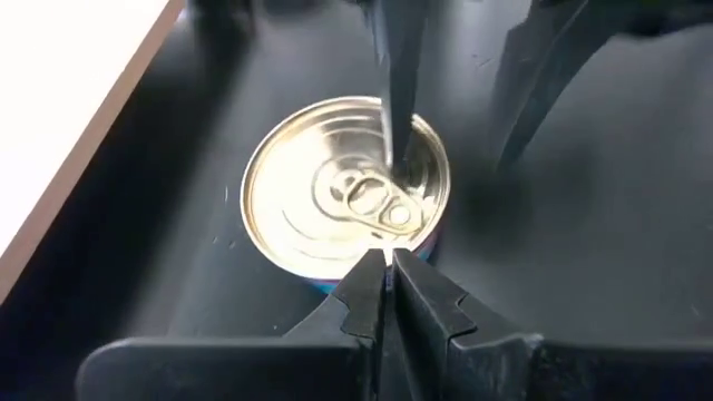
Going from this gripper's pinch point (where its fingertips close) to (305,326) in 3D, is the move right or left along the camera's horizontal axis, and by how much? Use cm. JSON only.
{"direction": "left", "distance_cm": 1.9}

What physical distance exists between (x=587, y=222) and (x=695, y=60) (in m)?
0.12

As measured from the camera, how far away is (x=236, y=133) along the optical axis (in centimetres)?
23.0

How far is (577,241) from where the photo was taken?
16.4 cm

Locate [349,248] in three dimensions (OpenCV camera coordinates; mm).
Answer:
(-3, 16, 124)

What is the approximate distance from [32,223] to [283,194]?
13.1 cm

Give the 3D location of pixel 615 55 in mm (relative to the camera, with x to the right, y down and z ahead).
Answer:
(151, -87, 210)

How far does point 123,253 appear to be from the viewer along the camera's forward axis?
200 mm

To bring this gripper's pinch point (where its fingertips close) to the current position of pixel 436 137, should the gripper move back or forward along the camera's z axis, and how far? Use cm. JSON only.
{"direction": "forward", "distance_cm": 2.6}

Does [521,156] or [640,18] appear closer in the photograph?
[640,18]

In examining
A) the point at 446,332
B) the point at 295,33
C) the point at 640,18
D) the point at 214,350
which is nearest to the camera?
the point at 214,350

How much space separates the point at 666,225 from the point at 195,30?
13.29 inches

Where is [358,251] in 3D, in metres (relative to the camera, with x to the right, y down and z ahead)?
(0.000, 0.016, 0.123)

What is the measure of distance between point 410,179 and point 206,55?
0.22 metres

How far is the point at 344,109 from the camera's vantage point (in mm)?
140

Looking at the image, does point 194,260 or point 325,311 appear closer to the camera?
point 325,311

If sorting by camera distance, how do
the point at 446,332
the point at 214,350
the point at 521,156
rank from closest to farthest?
the point at 214,350, the point at 446,332, the point at 521,156

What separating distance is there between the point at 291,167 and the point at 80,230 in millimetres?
161

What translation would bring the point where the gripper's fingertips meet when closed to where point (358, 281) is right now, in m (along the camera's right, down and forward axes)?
(-0.010, -0.002, -0.029)

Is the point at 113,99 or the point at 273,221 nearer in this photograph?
the point at 273,221

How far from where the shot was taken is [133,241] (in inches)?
7.98

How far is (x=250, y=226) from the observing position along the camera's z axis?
0.13 m

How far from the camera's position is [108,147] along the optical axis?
0.796ft

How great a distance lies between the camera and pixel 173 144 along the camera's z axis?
234 mm

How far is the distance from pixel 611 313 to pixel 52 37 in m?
0.35

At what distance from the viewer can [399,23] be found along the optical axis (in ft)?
0.37

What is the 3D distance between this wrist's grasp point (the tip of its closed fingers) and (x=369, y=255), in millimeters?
15
